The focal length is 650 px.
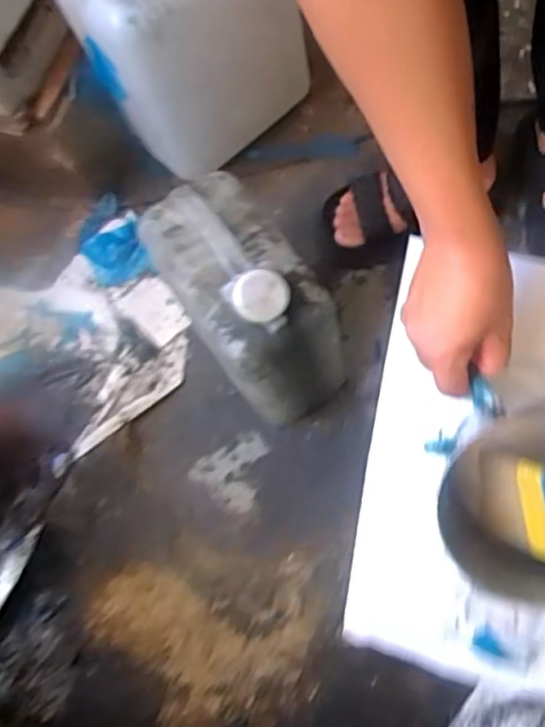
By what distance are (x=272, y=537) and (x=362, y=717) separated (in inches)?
7.63

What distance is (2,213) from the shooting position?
0.894 metres

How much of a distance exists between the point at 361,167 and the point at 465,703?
25.84 inches

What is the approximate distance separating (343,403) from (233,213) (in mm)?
283

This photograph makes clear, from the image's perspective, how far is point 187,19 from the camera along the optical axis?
2.171 feet

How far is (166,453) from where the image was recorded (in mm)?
793

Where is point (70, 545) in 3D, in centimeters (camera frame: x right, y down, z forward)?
(-20.2, 18.4, 75.8)

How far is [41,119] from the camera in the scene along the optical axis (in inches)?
30.00

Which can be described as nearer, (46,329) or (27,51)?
(27,51)

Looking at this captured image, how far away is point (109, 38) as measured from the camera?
666 millimetres

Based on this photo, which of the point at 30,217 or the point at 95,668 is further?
the point at 30,217

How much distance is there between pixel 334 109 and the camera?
2.982 ft

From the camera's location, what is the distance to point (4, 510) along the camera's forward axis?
766 millimetres

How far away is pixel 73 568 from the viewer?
75.3 cm

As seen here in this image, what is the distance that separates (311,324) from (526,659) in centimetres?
33.4

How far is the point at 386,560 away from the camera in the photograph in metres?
0.570

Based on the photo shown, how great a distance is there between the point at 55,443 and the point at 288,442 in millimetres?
254

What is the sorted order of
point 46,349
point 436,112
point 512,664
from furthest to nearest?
point 46,349 > point 512,664 > point 436,112

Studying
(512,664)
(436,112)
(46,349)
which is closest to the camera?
(436,112)

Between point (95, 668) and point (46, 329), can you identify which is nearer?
point (95, 668)

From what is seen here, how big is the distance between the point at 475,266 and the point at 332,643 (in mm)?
461

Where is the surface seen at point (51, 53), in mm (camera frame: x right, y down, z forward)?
(-249, -362, 770)

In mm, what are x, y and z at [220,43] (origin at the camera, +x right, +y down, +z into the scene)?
(-57, -366, 722)
